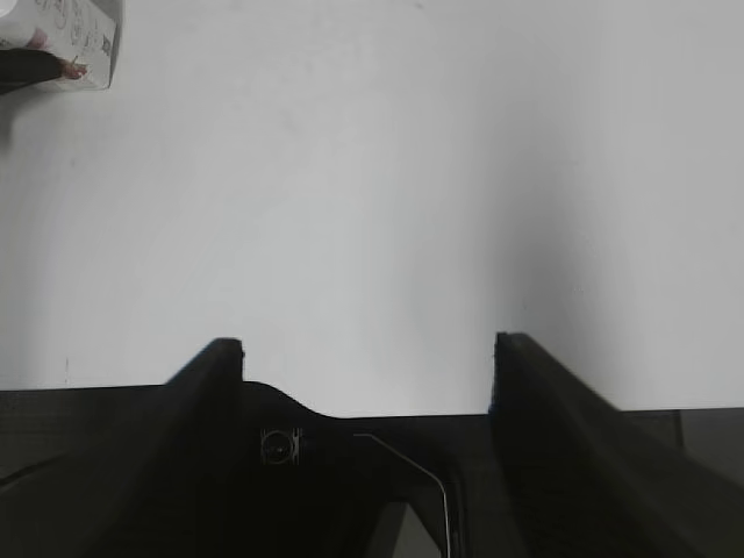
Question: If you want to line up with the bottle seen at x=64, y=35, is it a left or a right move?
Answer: left

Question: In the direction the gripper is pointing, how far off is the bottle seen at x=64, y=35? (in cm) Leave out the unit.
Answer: 29.0

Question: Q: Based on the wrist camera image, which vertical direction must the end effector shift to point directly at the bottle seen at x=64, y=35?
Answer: up

